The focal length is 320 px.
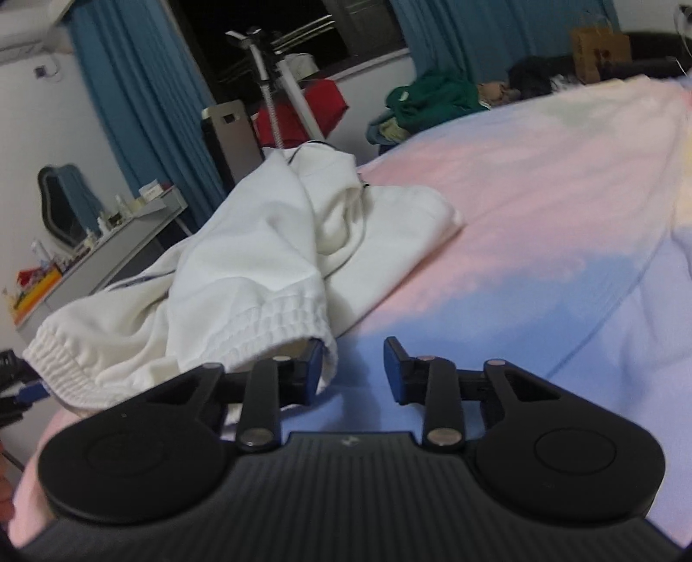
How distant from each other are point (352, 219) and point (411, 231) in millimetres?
65

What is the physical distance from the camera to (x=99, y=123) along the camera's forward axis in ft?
5.308

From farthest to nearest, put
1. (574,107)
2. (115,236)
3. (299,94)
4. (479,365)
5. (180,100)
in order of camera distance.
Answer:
(180,100)
(115,236)
(299,94)
(574,107)
(479,365)

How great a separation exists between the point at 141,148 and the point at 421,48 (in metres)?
1.864

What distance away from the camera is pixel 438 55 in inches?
52.45

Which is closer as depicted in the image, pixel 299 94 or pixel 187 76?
pixel 299 94

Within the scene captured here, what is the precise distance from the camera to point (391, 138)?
1389 mm

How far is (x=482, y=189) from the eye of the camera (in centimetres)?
33.5

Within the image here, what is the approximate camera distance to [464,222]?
0.976 feet

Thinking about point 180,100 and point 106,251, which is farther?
point 180,100

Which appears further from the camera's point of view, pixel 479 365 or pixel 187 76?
pixel 187 76

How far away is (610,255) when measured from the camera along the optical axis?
0.186 m

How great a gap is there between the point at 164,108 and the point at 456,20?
178.4 cm

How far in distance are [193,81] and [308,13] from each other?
0.808m

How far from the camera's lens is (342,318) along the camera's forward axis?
256mm

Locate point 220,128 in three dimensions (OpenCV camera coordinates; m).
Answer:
(-0.464, -0.506, 0.980)

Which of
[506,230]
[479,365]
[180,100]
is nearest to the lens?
[479,365]

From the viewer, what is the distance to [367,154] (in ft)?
5.688

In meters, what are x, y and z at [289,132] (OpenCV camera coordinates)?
(-0.272, -0.603, 1.274)

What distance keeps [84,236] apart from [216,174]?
3.171 ft

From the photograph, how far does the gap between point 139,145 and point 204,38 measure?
859mm

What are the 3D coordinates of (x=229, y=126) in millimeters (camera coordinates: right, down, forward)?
(-462, -547, 1055)

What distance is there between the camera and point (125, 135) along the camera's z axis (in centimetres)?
168.5
